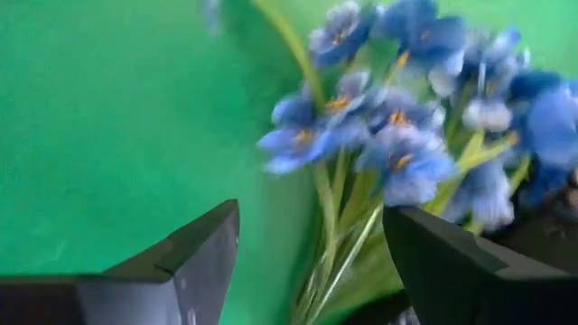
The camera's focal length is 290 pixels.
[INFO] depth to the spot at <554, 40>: 5.5 inches
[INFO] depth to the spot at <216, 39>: 5.4 inches
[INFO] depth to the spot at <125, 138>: 6.1 inches
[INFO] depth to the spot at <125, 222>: 6.9 inches
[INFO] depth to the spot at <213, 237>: 2.9 inches
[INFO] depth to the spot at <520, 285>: 2.1 inches
